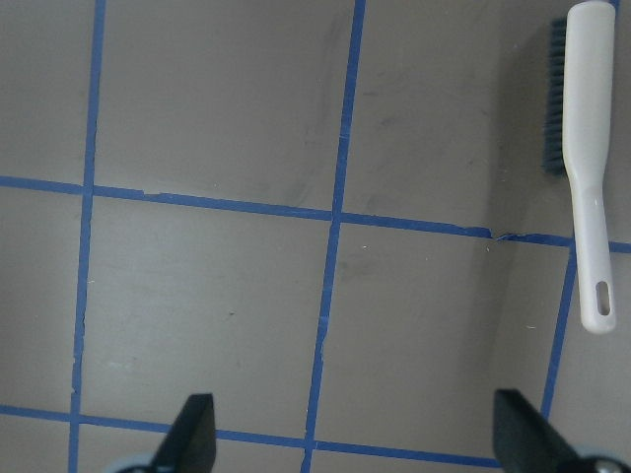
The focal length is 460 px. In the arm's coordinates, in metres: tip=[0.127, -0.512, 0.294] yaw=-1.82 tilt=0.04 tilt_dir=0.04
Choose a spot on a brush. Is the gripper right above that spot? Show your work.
Brush: pixel (582, 38)
Where the gripper would land: (334, 279)
Gap right in the image ≈ 0.209 m
Gap up in the image ≈ 0.209 m
Image right, in the arm's axes = (cos(yaw), sin(yaw)) = (cos(-1.82), sin(-1.82)) = (-0.247, -0.969)
Image up, in the arm's axes = (-sin(yaw), cos(yaw)) = (0.969, -0.247)
Move = gap right × image right + gap up × image up = 0.209 × (-0.247, -0.969) + 0.209 × (0.969, -0.247) = (0.151, -0.254) m
Goal = tip + move = (0.127, -0.512) + (0.151, -0.254) = (0.278, -0.766) m
Distance to move = √(0.151² + (-0.254)²) = 0.295 m
Lined up (within 0.02 m)? 0.295 ≥ 0.02, so no
